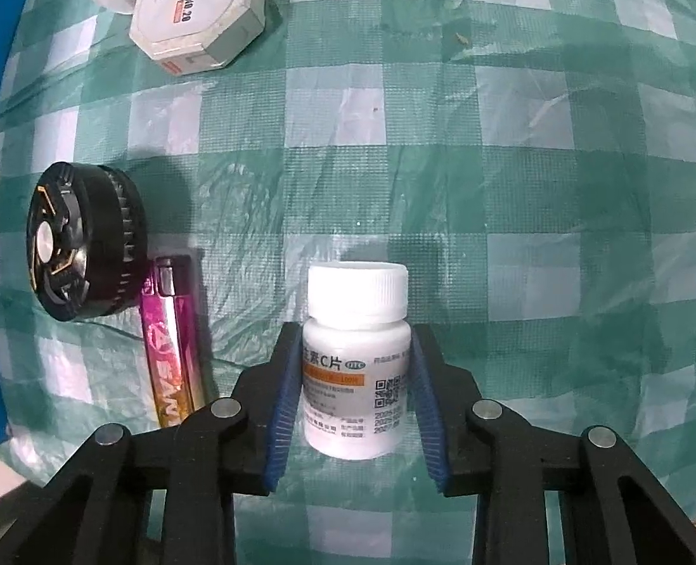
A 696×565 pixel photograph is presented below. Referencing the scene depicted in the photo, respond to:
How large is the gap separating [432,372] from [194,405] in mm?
94

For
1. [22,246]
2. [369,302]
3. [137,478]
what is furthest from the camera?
[22,246]

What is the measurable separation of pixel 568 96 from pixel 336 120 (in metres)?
0.09

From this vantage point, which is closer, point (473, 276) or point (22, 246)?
point (473, 276)

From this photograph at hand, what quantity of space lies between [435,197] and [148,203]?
10.9 cm

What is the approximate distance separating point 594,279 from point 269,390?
115 mm

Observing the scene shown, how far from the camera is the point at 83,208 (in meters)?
0.11

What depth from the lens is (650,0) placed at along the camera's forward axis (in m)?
0.10

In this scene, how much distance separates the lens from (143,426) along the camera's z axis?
0.15 m

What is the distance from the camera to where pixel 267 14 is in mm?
124

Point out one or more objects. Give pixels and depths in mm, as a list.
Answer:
- white pill bottle [355, 367]: 104 mm
- black round fan [82, 249]: 106 mm
- green checked tablecloth [561, 158]: 118 mm
- pink lighter [171, 341]: 133 mm

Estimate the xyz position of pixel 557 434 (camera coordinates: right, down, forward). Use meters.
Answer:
(0.047, 0.036, 0.076)

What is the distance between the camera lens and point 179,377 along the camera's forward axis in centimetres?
13.5

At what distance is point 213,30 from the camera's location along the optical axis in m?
0.11

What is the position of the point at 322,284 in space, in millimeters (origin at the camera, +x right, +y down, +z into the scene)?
(-7, 0, 107)

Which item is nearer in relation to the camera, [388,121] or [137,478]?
[137,478]

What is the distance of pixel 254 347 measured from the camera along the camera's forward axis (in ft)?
0.46

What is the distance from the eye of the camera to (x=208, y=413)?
0.261 feet
